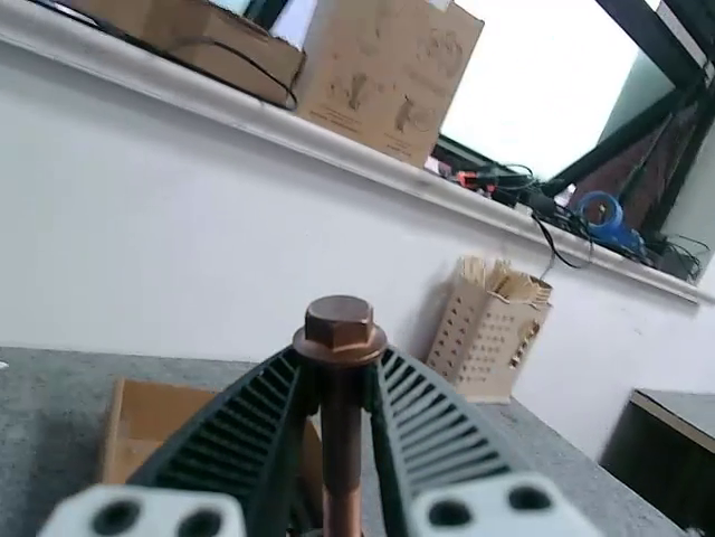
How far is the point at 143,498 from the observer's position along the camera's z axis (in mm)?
74

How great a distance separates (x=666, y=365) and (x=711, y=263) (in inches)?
9.32

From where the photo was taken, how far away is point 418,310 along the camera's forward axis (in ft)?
2.293

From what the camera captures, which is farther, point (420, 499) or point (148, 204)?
point (148, 204)

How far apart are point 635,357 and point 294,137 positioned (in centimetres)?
87.4

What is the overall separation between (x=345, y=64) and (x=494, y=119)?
695 mm

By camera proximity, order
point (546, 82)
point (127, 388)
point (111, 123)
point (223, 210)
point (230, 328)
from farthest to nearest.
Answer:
point (546, 82) → point (230, 328) → point (223, 210) → point (111, 123) → point (127, 388)

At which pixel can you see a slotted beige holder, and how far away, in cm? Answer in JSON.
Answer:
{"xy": [492, 337], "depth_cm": 67.4}

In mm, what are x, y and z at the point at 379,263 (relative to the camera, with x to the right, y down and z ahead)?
(27, -6, 630)

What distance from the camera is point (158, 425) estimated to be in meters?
0.387

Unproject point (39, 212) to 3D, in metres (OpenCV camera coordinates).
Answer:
(-0.259, -0.046, 0.412)

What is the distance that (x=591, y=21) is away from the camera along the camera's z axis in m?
1.147

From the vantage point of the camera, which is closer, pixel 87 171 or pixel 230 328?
pixel 87 171

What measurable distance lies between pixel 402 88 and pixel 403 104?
1.7cm

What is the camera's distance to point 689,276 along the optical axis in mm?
1055

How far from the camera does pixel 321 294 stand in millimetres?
599

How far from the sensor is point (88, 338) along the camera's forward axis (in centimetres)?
47.4

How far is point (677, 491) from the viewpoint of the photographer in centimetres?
108.3
